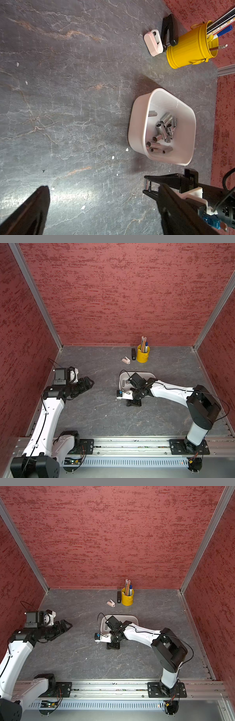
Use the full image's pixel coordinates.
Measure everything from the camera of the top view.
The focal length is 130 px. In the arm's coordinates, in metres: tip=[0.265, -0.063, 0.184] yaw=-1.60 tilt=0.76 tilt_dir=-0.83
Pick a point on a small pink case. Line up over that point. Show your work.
Small pink case: at (152, 42)
Spot straight below the gripper: (49, 149)
Error right in the image ~ 0.270 m
Error up in the image ~ 0.256 m
Image right, in the arm's axes = (cos(yaw), sin(yaw)) = (cos(-1.60), sin(-1.60)) = (-0.029, -1.000)
Image up, in the arm's axes = (-sin(yaw), cos(yaw)) = (1.000, -0.029)
Move = error right * image right + error up * image up = 0.270 * (-0.029, -1.000) + 0.256 * (1.000, -0.029) = (0.248, -0.277) m
Target = tip + move = (0.265, -0.063) + (0.248, -0.277) = (0.513, -0.340) m
Length of the move = sqrt(0.248**2 + (-0.277)**2) = 0.372 m
Lined up to begin with (within 0.02 m)? 0.372 >= 0.02, so no
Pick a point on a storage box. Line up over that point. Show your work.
Storage box: at (132, 130)
Spot straight below the gripper: (49, 149)
Error right in the image ~ 0.188 m
Error up in the image ~ 0.027 m
Image right, in the arm's axes = (cos(yaw), sin(yaw)) = (cos(-1.60), sin(-1.60)) = (-0.029, -1.000)
Image up, in the arm's axes = (-sin(yaw), cos(yaw)) = (1.000, -0.029)
Move = error right * image right + error up * image up = 0.188 * (-0.029, -1.000) + 0.027 * (1.000, -0.029) = (0.022, -0.189) m
Target = tip + move = (0.265, -0.063) + (0.022, -0.189) = (0.287, -0.252) m
Length of the move = sqrt(0.022**2 + (-0.189)**2) = 0.190 m
Lined up to begin with (within 0.02 m)? 0.190 >= 0.02, so no
